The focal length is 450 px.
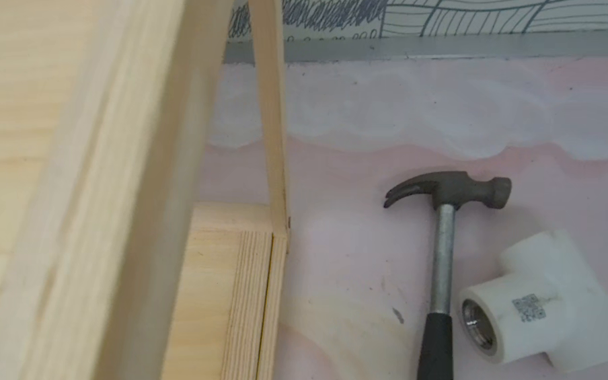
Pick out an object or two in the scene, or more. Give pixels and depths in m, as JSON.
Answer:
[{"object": "white pipe fitting", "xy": [539, 305], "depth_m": 0.248}, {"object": "hammer", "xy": [438, 319], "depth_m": 0.268}]

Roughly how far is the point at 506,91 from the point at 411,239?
12.4 cm

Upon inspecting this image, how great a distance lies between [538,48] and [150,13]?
0.371 m

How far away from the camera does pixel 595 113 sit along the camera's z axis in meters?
0.355

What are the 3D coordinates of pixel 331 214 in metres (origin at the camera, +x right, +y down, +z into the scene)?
(0.014, 0.016, 0.318)

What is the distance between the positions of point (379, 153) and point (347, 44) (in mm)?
119

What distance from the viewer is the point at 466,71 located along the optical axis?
0.378 meters

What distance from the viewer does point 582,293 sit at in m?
0.252

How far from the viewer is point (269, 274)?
25.8 centimetres

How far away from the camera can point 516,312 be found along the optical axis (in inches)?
9.68

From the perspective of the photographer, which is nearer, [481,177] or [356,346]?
[356,346]

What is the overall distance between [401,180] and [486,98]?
0.082 metres

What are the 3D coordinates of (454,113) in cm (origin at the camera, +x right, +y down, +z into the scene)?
(9.3, -4.5, 35.9)

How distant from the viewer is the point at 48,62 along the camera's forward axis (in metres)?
0.101

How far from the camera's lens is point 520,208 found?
0.314 meters

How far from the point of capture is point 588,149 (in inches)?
13.41

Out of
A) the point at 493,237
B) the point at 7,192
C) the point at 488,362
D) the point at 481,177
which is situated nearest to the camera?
the point at 7,192

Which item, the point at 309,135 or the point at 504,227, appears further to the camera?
the point at 309,135
